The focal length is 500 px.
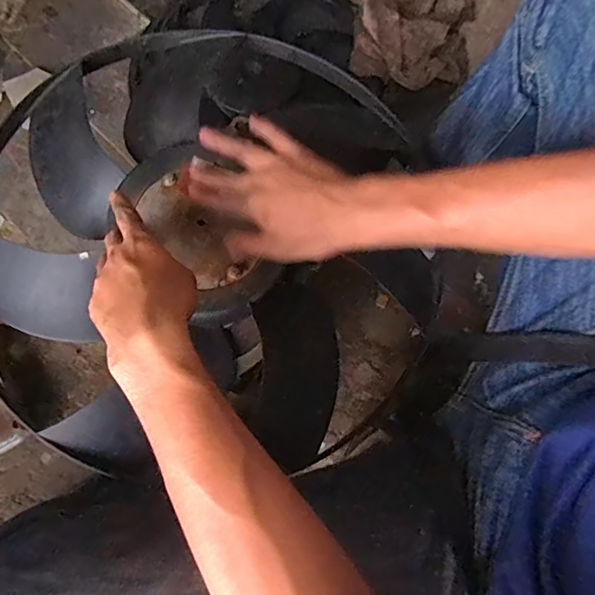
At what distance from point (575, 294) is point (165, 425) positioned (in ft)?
1.059

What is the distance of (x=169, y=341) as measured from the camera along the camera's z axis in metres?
0.293

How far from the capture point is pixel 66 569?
24.8 cm

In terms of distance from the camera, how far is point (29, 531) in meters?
0.278

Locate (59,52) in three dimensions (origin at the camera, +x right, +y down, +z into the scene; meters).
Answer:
(-0.413, -0.422, 0.842)

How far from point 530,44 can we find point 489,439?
0.326 metres

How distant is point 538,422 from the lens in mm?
362

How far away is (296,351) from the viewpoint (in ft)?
1.627

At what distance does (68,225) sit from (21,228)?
13.36 inches

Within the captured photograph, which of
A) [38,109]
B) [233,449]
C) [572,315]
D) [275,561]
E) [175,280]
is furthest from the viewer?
[38,109]

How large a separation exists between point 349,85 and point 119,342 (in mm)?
402

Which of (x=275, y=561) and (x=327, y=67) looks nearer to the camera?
(x=275, y=561)

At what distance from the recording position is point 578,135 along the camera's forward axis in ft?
1.343

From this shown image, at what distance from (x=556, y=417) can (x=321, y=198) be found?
0.227m

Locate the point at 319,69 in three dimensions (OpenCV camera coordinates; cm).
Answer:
(2.2, -25.2, 56.4)

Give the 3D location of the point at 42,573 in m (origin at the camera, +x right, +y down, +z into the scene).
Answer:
(-0.131, 0.141, 0.243)

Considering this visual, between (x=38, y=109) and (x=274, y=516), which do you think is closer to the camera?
(x=274, y=516)

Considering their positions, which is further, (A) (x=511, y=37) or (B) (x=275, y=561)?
(A) (x=511, y=37)

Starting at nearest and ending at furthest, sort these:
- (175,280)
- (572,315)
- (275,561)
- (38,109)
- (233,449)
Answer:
1. (275,561)
2. (233,449)
3. (175,280)
4. (572,315)
5. (38,109)

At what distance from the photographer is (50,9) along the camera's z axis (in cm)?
86.4

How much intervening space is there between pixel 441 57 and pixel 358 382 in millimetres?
535

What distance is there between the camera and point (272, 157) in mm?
431

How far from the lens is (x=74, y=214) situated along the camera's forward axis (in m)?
0.481
